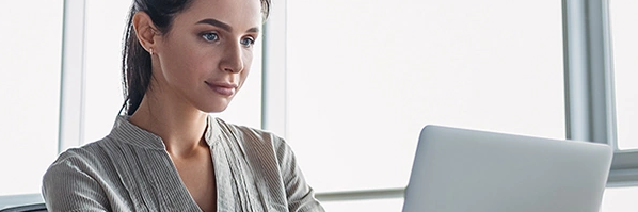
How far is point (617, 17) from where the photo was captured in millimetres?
2975

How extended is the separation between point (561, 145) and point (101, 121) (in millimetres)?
3690

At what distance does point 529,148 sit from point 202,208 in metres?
0.59

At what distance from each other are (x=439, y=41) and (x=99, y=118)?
6.03ft

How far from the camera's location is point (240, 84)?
1543mm

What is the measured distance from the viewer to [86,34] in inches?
184

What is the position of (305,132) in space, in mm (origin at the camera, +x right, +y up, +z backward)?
(-51, -102, -3897)

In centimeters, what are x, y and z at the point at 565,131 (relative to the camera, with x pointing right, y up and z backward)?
(72, -8, -300)

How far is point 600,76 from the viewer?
2.96m

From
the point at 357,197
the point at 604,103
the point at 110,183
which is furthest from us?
the point at 357,197

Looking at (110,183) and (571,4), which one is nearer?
(110,183)

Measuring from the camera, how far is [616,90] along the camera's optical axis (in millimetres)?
2966

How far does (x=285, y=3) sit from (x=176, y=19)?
8.00 feet

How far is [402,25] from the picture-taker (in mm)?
3595

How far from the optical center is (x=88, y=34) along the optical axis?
4.67 meters

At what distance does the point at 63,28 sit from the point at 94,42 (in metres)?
0.15

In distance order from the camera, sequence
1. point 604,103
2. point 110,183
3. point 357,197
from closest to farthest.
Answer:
point 110,183 < point 604,103 < point 357,197

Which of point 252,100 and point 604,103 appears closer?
point 604,103

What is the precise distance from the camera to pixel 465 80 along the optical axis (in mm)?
3374

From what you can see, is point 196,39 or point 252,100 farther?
point 252,100

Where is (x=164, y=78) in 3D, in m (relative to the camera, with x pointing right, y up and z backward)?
(-0.23, 0.04, -1.54)

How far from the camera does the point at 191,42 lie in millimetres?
1483

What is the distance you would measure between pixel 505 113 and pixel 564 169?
213cm
